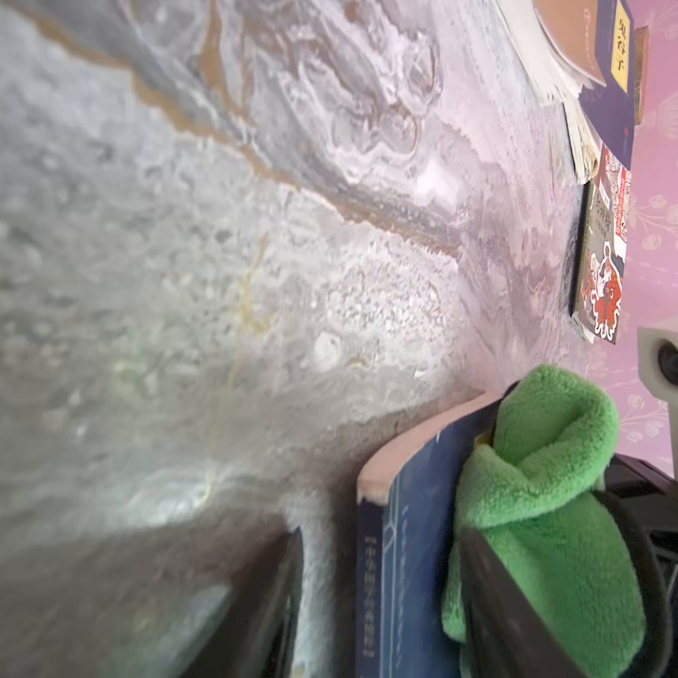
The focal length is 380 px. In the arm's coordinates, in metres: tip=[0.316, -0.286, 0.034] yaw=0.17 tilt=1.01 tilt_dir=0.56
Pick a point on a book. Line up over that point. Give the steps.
Book: pixel (406, 483)
Going straight down, the gripper lands at: (367, 541)
Gap right in the picture: about 0.020 m
Gap up in the picture: about 0.006 m
Picture right, in the arm's axes = (cos(yaw), sin(yaw)) = (cos(0.17), sin(0.17)) = (0.986, 0.169)
Picture up, in the arm's axes = (-sin(yaw), cos(yaw)) = (-0.169, 0.986)
Move = gap right * picture right + gap up * picture up = 0.020 * (0.986, 0.169) + 0.006 * (-0.169, 0.986) = (0.019, 0.009) m
Target = tip + move = (0.316, -0.286) + (0.019, 0.009) = (0.335, -0.277) m
Distance to move = sqrt(0.019^2 + 0.009^2) = 0.021 m
Lined up before moving (within 0.02 m)? 0.021 >= 0.02, so no
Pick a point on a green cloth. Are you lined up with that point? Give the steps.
Green cloth: pixel (527, 500)
Going straight down, the gripper lands at: (367, 541)
Gap right in the picture: about 0.064 m
Gap up in the picture: about -0.013 m (measured in the arm's xy plane; from this camera angle, the point appears above the landing spot)
Picture right, in the arm's axes = (cos(yaw), sin(yaw)) = (cos(0.17), sin(0.17)) = (0.986, 0.169)
Picture up, in the arm's axes = (-sin(yaw), cos(yaw)) = (-0.169, 0.986)
Move = gap right * picture right + gap up * picture up = 0.064 * (0.986, 0.169) + (-0.013) * (-0.169, 0.986) = (0.065, -0.002) m
Target = tip + move = (0.316, -0.286) + (0.065, -0.002) = (0.381, -0.288) m
Distance to move = sqrt(0.065^2 + (-0.002)^2) = 0.065 m
Lined up (within 0.02 m)? 0.065 >= 0.02, so no
